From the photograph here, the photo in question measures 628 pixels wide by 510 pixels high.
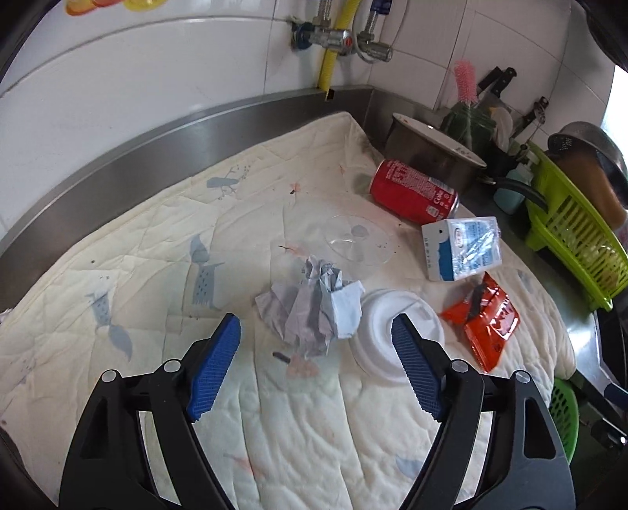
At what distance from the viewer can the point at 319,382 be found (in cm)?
16.6

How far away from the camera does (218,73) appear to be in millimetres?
184

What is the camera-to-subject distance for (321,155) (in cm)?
36.0

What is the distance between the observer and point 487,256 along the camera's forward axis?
0.23m

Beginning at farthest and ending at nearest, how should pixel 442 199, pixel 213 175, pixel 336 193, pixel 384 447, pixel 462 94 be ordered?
pixel 462 94 → pixel 336 193 → pixel 442 199 → pixel 213 175 → pixel 384 447

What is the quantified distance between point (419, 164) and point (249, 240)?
0.27m

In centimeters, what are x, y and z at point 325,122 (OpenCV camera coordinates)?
(1.6, -21.4, 35.4)

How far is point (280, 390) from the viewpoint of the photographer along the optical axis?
0.16 m

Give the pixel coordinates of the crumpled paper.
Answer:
(314, 304)

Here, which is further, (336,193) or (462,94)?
(462,94)

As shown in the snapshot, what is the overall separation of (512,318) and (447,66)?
0.47 metres

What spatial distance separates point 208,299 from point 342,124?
36.0 centimetres

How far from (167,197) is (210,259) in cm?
7.5

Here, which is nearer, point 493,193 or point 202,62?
point 202,62

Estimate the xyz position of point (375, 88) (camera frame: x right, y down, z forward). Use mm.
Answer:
(132, -369, 435)

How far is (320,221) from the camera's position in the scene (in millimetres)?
281

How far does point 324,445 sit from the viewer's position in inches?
5.26

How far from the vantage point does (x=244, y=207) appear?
272mm
